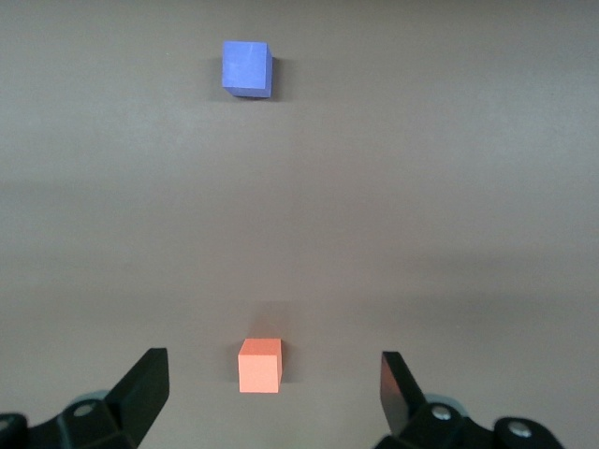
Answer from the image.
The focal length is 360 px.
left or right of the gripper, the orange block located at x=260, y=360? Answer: Left
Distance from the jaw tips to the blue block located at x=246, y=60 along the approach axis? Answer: 13.7 inches
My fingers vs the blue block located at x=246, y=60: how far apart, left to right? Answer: Left: 2.4 inches
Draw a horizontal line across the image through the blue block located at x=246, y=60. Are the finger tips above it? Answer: No
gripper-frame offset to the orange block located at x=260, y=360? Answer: Left: 1.9 inches, down: 7.4 inches and forward: 14.4 inches
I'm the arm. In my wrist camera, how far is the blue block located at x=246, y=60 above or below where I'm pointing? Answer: Up: 9.5 inches
